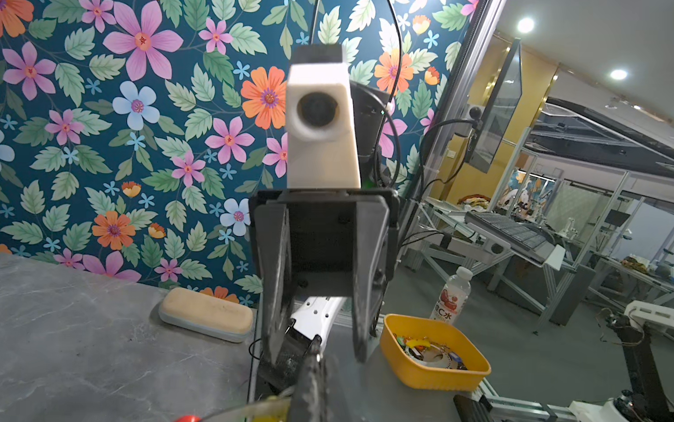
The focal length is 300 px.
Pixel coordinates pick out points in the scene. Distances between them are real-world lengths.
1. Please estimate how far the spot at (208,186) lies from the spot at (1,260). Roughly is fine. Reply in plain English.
It comes to 397 mm.
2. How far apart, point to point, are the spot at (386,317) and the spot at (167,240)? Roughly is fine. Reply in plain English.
approx 549 mm
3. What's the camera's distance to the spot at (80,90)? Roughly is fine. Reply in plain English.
555 mm from the camera.
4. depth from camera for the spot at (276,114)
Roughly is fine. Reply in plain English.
It's roughly 633 mm from the lens.
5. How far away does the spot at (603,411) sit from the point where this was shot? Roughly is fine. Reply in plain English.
Roughly 722 mm from the viewpoint.
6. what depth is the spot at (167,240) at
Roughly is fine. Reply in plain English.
The spot at (167,240) sits about 676 mm away.
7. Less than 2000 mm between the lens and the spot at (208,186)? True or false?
True.
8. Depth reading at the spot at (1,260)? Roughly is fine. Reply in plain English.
534 mm, roughly.
